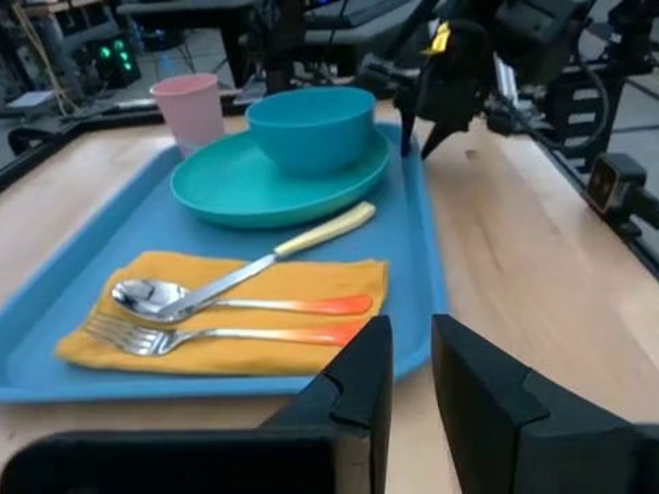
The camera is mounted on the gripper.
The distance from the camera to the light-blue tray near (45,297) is 385mm.
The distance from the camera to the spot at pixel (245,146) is 603mm.
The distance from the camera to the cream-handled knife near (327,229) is 424mm.
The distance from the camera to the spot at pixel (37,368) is 334mm.
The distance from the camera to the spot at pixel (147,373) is 313mm.
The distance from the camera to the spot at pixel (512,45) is 387mm.
